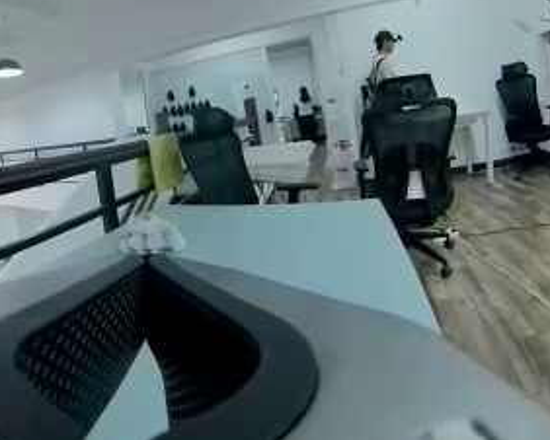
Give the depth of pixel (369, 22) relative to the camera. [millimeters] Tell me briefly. 3177 millimeters or so.
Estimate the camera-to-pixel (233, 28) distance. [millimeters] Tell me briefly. That's 3248 millimeters.
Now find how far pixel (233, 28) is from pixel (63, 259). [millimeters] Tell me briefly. Around 3630 millimeters.
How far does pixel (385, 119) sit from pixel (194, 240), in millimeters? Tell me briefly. Around 1273 millimeters, point to point.
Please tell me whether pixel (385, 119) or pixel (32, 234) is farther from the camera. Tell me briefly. Pixel (385, 119) is more distant.
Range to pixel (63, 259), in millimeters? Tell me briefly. I'd estimate 655 millimeters.
